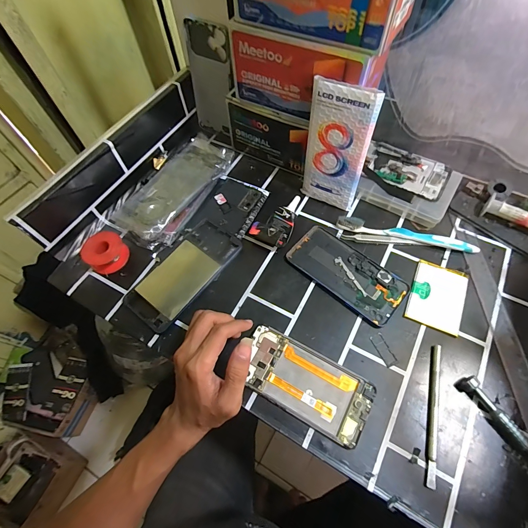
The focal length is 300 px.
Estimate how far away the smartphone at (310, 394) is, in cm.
33.9
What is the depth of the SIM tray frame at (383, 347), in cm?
35.3
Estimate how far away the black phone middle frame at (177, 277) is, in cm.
40.7
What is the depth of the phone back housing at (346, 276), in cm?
40.2
